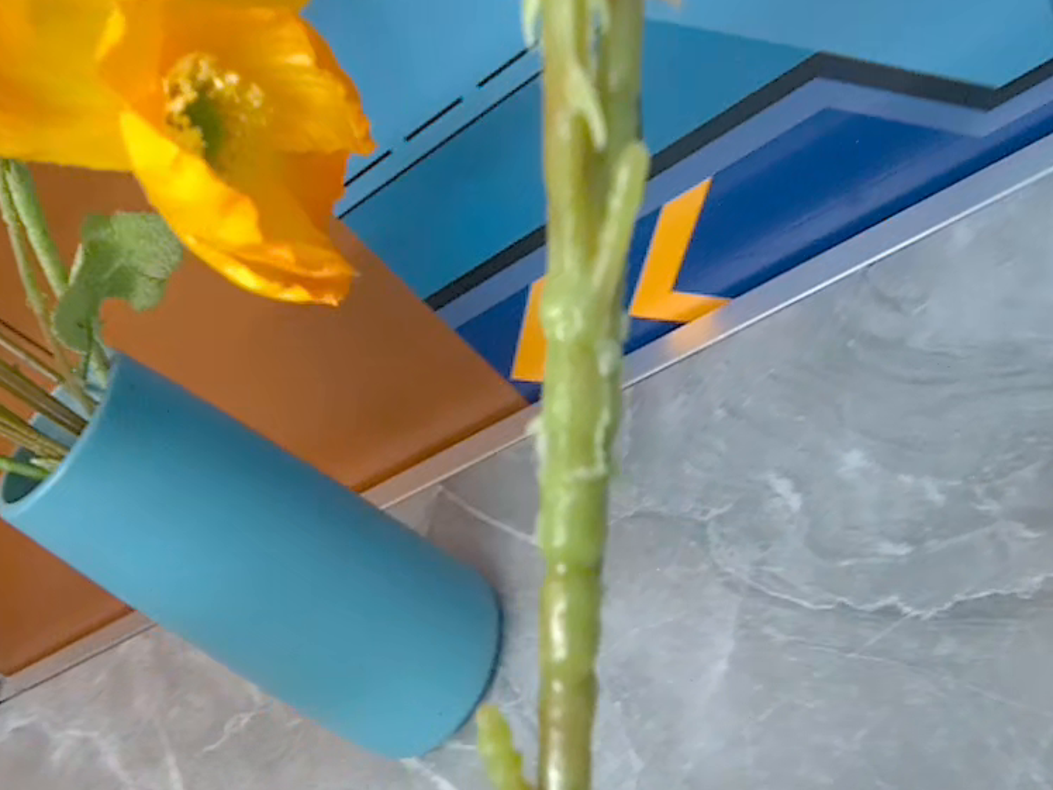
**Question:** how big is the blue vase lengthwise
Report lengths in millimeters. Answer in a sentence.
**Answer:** My estimate is 205 mm.

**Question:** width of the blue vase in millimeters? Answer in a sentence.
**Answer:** It measures about 83 mm.

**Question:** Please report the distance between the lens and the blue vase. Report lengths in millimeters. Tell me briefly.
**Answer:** Approximately 356 mm.

